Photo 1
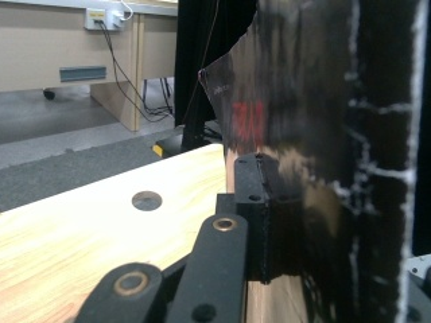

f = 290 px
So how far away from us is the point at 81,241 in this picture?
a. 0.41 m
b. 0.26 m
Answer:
a. 0.41 m
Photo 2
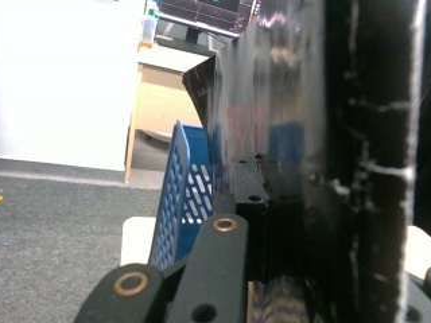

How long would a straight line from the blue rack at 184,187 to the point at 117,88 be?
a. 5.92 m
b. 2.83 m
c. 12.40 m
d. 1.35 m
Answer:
d. 1.35 m
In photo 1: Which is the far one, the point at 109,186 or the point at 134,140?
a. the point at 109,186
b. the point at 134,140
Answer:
b. the point at 134,140
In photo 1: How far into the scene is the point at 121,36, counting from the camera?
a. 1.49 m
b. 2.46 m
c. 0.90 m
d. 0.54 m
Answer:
a. 1.49 m
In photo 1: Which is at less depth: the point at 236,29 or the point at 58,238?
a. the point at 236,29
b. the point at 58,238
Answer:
b. the point at 58,238
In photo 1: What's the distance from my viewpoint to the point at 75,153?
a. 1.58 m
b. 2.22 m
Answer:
a. 1.58 m
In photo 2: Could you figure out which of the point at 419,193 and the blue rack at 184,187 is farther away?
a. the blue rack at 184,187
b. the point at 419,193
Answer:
b. the point at 419,193
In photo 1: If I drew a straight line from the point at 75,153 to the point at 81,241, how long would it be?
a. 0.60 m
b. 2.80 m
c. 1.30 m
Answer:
c. 1.30 m
